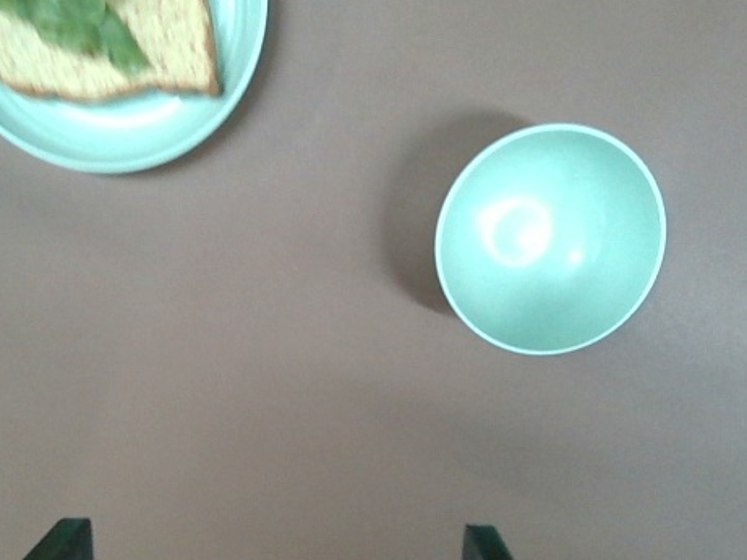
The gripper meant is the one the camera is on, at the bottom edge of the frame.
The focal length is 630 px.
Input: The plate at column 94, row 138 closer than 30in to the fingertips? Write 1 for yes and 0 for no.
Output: 1
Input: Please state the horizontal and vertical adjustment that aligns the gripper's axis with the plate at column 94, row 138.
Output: 5.1in left, 6.1in up
